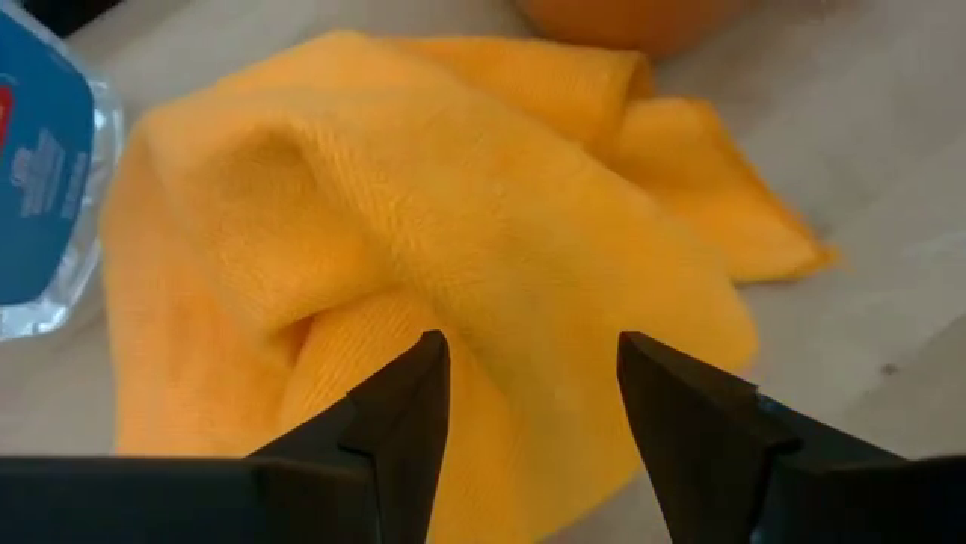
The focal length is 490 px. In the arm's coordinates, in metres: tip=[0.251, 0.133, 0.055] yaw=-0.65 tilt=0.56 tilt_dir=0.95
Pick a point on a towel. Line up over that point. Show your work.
Towel: at (455, 198)
Where the gripper would land: (527, 365)
Offset right in the image ~ -0.018 m
Offset up in the image ~ 0.042 m
Image right, in the arm's axes = (cos(yaw), sin(yaw)) = (cos(-0.65), sin(-0.65)) = (0.796, -0.605)
Image up, in the arm's axes = (-sin(yaw), cos(yaw)) = (0.605, 0.796)
Move = offset right * image right + offset up * image up = -0.018 * (0.796, -0.605) + 0.042 * (0.605, 0.796) = (0.011, 0.044) m
Goal = tip + move = (0.251, 0.133) + (0.011, 0.044) = (0.262, 0.177) m
Distance to move = sqrt(0.011**2 + 0.044**2) = 0.045 m
Already lined up (within 0.02 m)? 0.045 >= 0.02, so no
